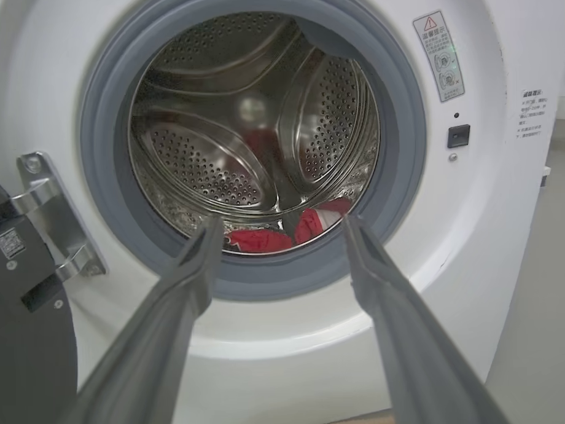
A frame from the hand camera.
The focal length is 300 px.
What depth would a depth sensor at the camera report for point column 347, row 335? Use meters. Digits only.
0.409
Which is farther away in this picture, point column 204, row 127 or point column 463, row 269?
point column 204, row 127
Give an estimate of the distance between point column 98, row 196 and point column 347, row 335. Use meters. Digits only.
0.344
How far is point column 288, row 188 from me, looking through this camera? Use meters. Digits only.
0.757
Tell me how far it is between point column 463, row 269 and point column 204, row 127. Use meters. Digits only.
0.552
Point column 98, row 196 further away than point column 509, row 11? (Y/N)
Y
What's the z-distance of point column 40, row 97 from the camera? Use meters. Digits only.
0.256
